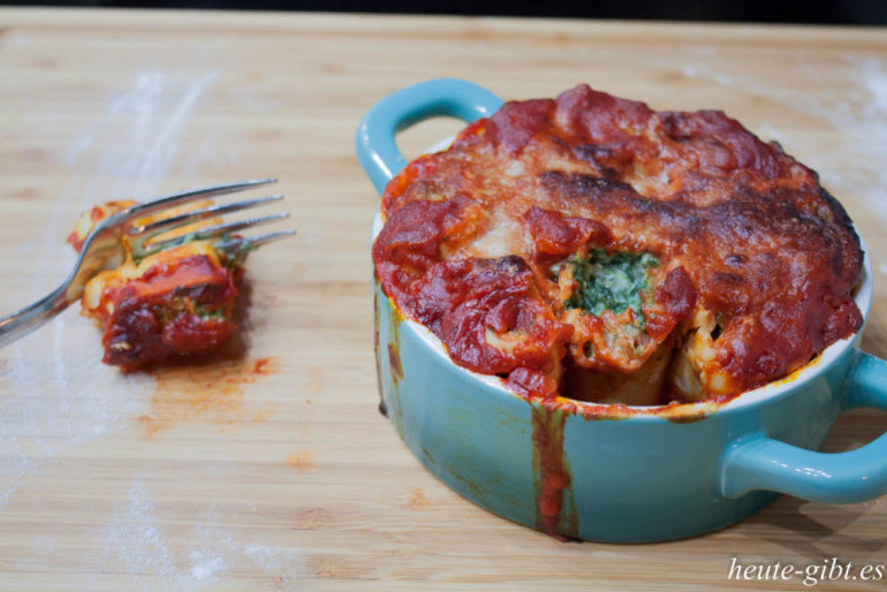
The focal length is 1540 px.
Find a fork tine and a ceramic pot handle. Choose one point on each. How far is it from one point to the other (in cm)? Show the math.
Fork tine: at (201, 215), depth ≈ 48.1 cm
Ceramic pot handle: at (411, 115), depth ≈ 49.4 cm
Offset in the image plane ≈ 7.3 cm
Depth offset = 49.4 − 48.1 = 1.3 cm
Total distance = √(offset in the image plane² + depth offset²) = √(7.3² + 1.3²) = 7.4 cm
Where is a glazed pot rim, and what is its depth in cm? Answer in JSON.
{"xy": [670, 408], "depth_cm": 38.4}
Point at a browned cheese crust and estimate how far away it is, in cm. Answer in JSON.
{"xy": [619, 199], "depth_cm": 42.1}
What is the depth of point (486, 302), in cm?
39.6
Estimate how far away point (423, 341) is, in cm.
39.9
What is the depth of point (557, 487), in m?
0.41
